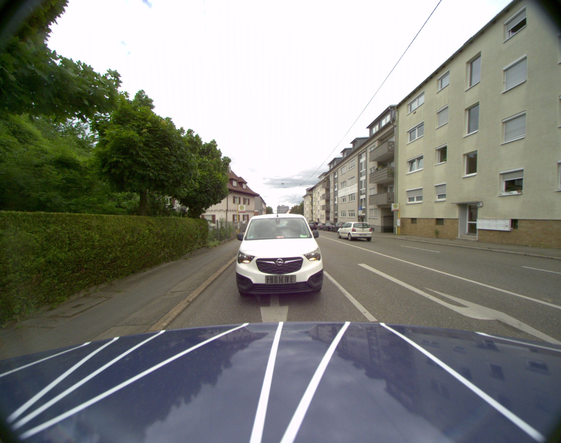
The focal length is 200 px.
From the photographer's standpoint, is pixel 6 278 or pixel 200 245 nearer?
pixel 6 278

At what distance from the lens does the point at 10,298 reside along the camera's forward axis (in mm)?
2752

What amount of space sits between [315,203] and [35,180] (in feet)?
196

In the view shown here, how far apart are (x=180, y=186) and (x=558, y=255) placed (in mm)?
15642

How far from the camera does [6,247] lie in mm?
2723

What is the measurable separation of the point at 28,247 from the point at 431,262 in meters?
10.6

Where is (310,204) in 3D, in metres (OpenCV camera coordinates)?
(10.66, -6.97, 73.23)

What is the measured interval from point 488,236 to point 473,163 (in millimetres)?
5582

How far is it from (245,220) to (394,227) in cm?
2284

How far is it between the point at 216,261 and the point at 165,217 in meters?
4.62

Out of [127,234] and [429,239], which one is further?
[429,239]

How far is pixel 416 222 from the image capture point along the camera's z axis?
18486 mm

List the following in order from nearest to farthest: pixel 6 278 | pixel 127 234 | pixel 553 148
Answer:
pixel 6 278
pixel 127 234
pixel 553 148

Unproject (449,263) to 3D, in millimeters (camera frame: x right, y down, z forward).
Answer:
(6357, 1499, 7475)

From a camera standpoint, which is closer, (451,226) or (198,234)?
(198,234)

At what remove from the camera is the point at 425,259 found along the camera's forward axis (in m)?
8.08

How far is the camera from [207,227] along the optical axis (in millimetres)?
10670

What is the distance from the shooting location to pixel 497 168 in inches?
452

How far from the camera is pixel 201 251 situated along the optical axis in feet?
33.4

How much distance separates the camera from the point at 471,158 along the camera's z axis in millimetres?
14147

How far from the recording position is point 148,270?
585 centimetres

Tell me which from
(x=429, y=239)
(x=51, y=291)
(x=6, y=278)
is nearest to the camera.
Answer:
(x=6, y=278)

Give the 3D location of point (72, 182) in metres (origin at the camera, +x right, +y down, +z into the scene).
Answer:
(-8.46, -1.69, 7.97)
